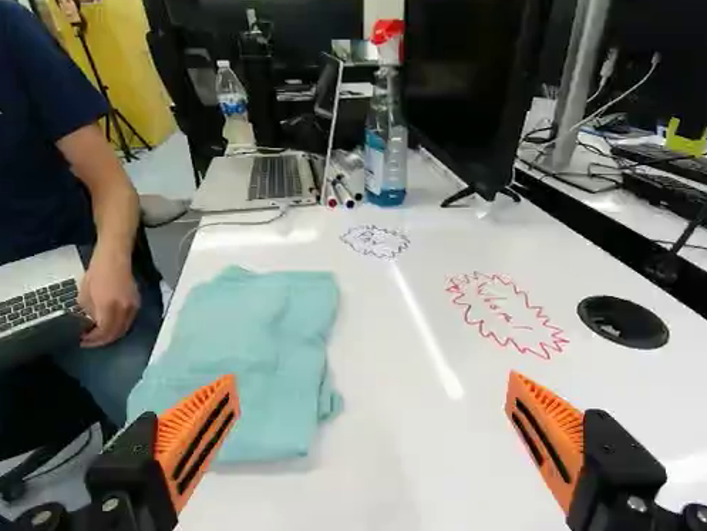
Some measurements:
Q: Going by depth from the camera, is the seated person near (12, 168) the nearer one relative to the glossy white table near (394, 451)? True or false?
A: False
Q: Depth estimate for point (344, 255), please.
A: Maybe 49.8 centimetres.
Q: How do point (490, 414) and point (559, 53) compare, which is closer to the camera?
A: The closer one is point (490, 414).
